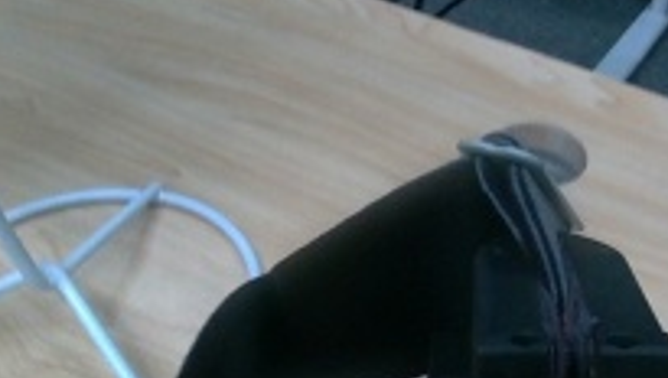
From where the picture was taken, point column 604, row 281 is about 9cm away.
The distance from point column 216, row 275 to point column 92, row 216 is 7cm.
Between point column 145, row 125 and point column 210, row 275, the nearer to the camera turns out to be point column 210, row 275.
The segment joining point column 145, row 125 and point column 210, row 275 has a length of 11cm.
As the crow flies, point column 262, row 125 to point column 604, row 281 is 30cm.
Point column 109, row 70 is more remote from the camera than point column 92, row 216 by 8cm.
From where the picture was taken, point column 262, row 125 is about 38cm away.
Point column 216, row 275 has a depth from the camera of 31cm.
